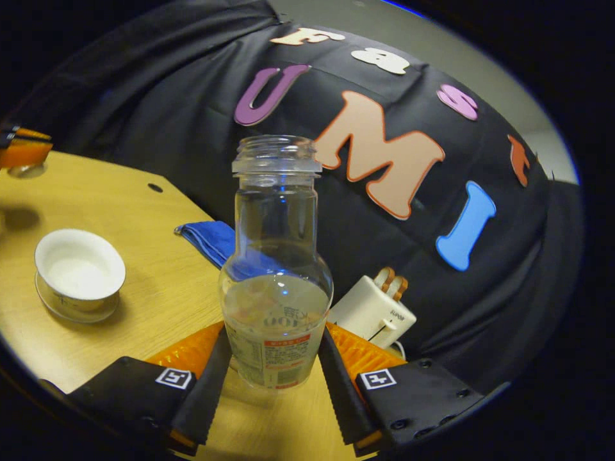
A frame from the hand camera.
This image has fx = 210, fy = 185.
distance from camera to the point at (258, 218): 8.4 cm
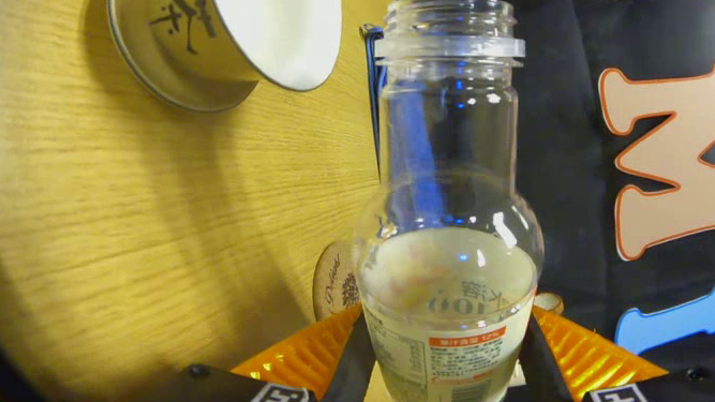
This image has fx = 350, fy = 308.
distance from camera to the point at (345, 64): 33.6 cm
